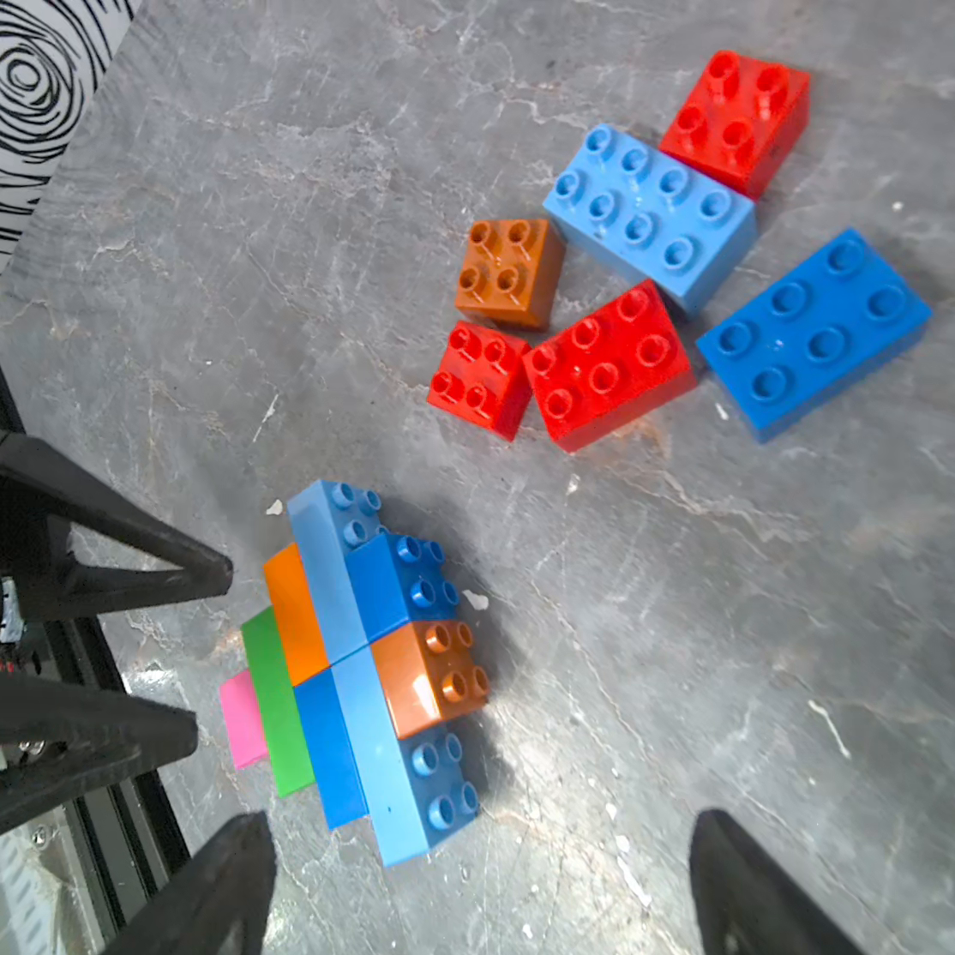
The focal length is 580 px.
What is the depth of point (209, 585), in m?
0.22
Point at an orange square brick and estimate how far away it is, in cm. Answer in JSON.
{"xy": [513, 251], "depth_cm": 20.8}
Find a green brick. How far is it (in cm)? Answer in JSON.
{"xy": [262, 640], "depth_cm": 22.6}
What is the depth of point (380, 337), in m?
0.26
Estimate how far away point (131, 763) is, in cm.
16.6
